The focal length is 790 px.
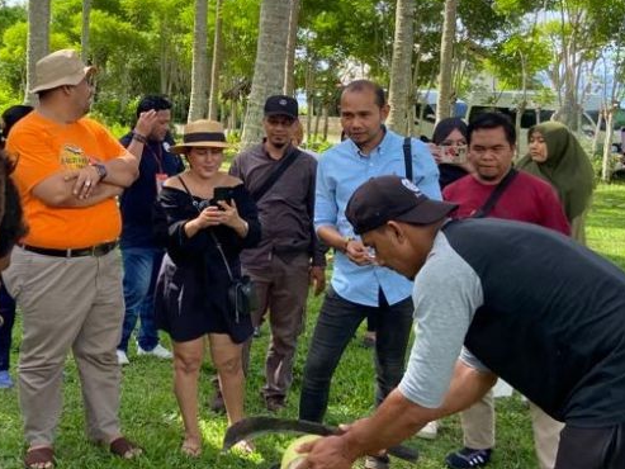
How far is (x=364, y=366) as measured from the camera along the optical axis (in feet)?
20.6

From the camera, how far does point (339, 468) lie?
2.56 metres

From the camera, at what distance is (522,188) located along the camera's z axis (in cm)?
429

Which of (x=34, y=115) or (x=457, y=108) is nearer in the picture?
(x=34, y=115)

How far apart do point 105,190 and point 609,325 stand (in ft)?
8.07

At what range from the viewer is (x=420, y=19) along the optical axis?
28752 mm

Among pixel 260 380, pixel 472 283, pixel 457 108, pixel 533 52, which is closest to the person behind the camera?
pixel 472 283

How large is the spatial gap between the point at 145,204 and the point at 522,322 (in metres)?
4.00

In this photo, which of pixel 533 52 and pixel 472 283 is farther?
pixel 533 52

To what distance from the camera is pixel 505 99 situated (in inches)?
1575

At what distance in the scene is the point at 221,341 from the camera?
173 inches

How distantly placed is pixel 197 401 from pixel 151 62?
38054 millimetres

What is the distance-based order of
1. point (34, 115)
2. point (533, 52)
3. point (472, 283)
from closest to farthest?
point (472, 283) < point (34, 115) < point (533, 52)

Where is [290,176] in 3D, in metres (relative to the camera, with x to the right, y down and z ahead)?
(-0.14, -0.37, 4.97)

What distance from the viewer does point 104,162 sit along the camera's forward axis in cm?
396

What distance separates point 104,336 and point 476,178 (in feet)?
7.15

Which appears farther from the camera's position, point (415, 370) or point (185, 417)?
point (185, 417)

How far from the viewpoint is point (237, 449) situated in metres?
4.51

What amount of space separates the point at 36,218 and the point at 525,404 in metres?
3.54

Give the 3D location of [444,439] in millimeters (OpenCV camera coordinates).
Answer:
(760, 1209, 5054)

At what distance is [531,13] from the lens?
2455cm

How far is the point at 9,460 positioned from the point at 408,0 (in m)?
10.1

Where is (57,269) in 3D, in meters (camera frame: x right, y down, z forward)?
(-1.30, 0.18, 3.91)
